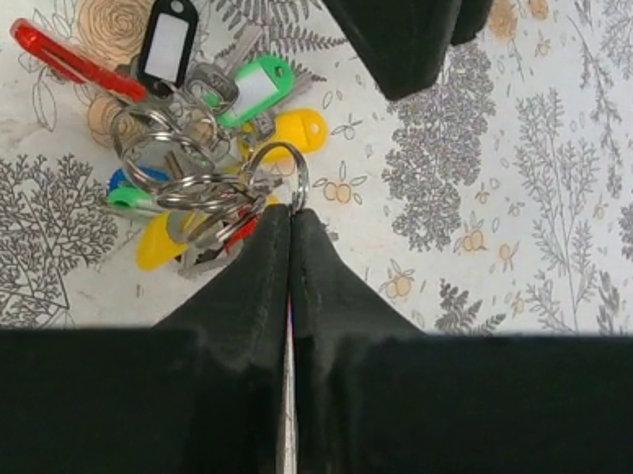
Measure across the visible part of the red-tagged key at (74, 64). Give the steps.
Physical size ≈ 5.5 cm
Opposite edges: (12, 29), (137, 100)
Size in the image = sqrt((137 - 12)^2 + (100 - 29)^2) = 144 px
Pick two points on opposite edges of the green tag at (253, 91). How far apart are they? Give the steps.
Physical size ≈ 2.1 cm
Opposite edges: (240, 70), (264, 110)
Size in the image = sqrt((264 - 240)^2 + (110 - 70)^2) = 47 px
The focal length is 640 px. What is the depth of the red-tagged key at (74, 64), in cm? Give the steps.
Distance from the camera = focal length * physical size / size in the image = 640 * 5.5 / 144 = 24.4 cm
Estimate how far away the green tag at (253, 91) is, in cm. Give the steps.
Distance from the camera = focal length * physical size / size in the image = 640 * 2.1 / 47 = 28.6 cm
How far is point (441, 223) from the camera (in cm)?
35.3
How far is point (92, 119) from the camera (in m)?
0.264
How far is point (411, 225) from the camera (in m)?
0.343
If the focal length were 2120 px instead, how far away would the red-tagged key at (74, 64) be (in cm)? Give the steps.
Distance from the camera = focal length * physical size / size in the image = 2120 * 5.5 / 144 = 81.0 cm
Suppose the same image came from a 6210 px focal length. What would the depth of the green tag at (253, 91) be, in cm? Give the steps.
Distance from the camera = focal length * physical size / size in the image = 6210 * 2.1 / 47 = 277.5 cm
